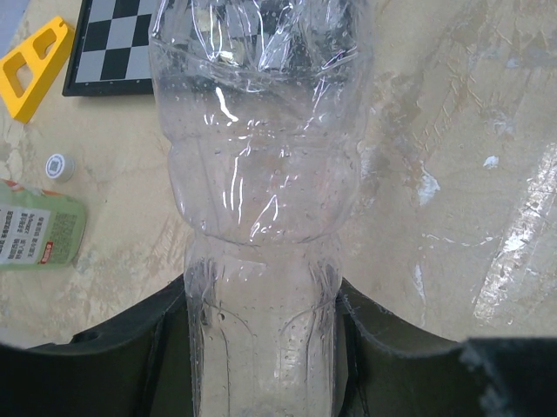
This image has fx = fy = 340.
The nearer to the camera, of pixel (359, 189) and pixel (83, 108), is pixel (359, 189).
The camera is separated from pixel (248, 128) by 8.0 centimetres.
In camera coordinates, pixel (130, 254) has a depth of 33.6 centimetres.
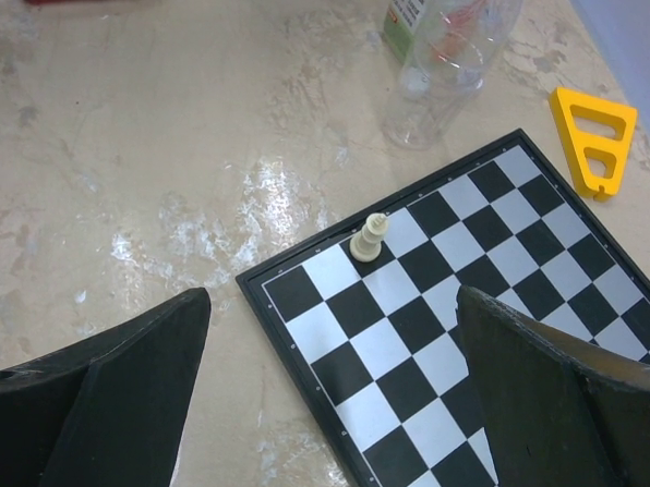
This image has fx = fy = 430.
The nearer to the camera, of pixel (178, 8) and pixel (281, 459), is pixel (281, 459).
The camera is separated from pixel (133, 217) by 36.6 centimetres.
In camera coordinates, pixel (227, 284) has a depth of 35.4 centimetres.
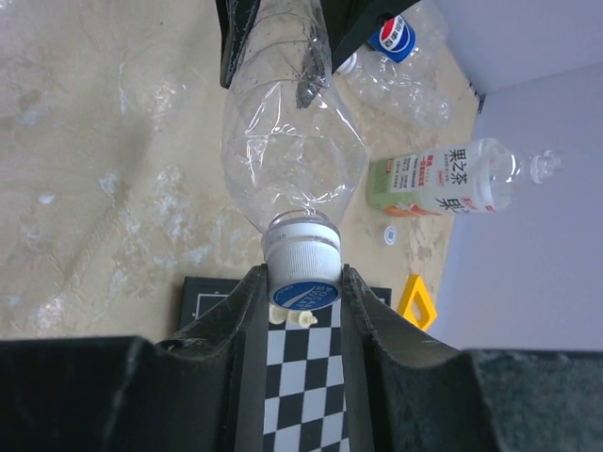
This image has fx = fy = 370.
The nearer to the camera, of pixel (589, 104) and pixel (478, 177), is pixel (478, 177).
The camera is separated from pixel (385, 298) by 53.1 centimetres.
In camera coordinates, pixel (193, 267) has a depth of 35.6 centimetres.
